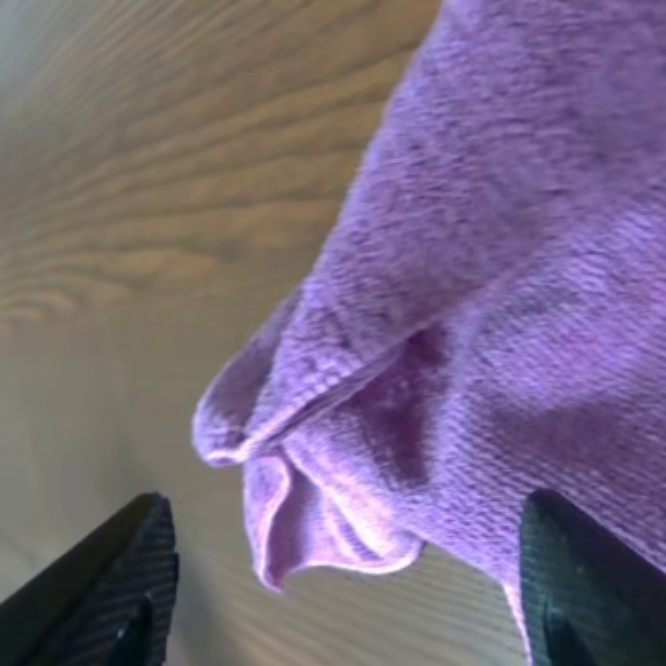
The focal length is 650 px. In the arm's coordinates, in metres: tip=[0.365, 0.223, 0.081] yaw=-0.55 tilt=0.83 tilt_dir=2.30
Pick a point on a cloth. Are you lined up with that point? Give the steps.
Cloth: pixel (632, 311)
Going straight down, the gripper lands at: (590, 406)
Offset right in the picture ≈ 0.005 m
Offset up in the picture ≈ 0.022 m
Picture right, in the arm's axes = (cos(yaw), sin(yaw)) = (cos(-0.55), sin(-0.55)) = (0.853, -0.523)
Picture up, in the arm's axes = (-sin(yaw), cos(yaw)) = (0.523, 0.853)
Move = offset right * picture right + offset up * picture up = 0.005 * (0.853, -0.523) + 0.022 * (0.523, 0.853) = (0.016, 0.016) m
Goal = tip + move = (0.365, 0.223) + (0.016, 0.016) = (0.381, 0.239) m
Length of the move = sqrt(0.016^2 + 0.016^2) = 0.023 m
Lined up (within 0.02 m)? 0.023 >= 0.02, so no
